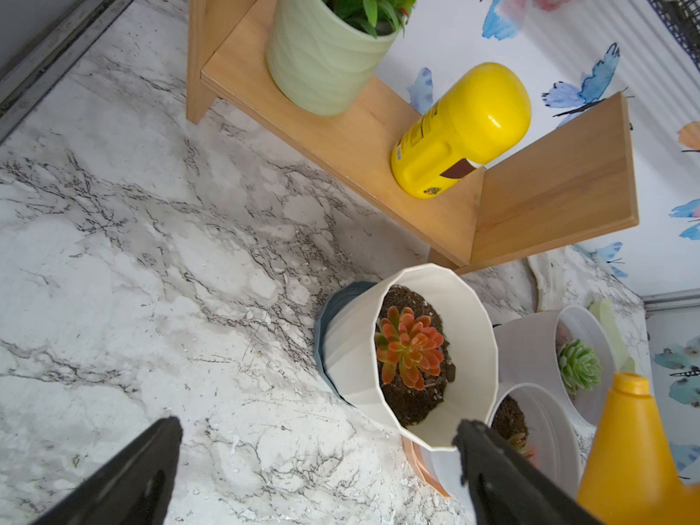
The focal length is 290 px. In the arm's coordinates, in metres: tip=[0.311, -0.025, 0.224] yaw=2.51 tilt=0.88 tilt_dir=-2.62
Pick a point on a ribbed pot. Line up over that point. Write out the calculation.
Ribbed pot: pixel (324, 59)
Spot straight below the gripper: (219, 392)
Offset right in the picture ≈ 0.039 m
Offset up in the picture ≈ 0.244 m
Picture right, in the arm's axes = (cos(yaw), sin(yaw)) = (cos(2.51), sin(2.51)) = (-0.807, 0.590)
Picture up, in the arm's axes = (-sin(yaw), cos(yaw)) = (-0.590, -0.807)
Move = offset right * picture right + offset up * picture up = 0.039 * (-0.807, 0.590) + 0.244 * (-0.590, -0.807) = (-0.175, -0.174) m
New position = tip + move = (0.311, -0.025) + (-0.175, -0.174) = (0.136, -0.199) m
Length of the move = sqrt((-0.175)^2 + (-0.174)^2) = 0.247 m
Lined up to begin with (within 0.02 m)? 0.247 >= 0.02, so no
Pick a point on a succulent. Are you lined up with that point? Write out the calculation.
Succulent: pixel (408, 341)
Spot straight below the gripper: (219, 392)
Offset right in the picture ≈ 0.136 m
Offset up in the picture ≈ 0.039 m
Picture right, in the arm's axes = (cos(yaw), sin(yaw)) = (cos(2.51), sin(2.51)) = (-0.807, 0.590)
Picture up, in the arm's axes = (-sin(yaw), cos(yaw)) = (-0.590, -0.807)
Move = offset right * picture right + offset up * picture up = 0.136 * (-0.807, 0.590) + 0.039 * (-0.590, -0.807) = (-0.133, 0.049) m
New position = tip + move = (0.311, -0.025) + (-0.133, 0.049) = (0.178, 0.024) m
Length of the move = sqrt((-0.133)^2 + 0.049^2) = 0.142 m
Lined up (within 0.02 m)? 0.142 >= 0.02, so no
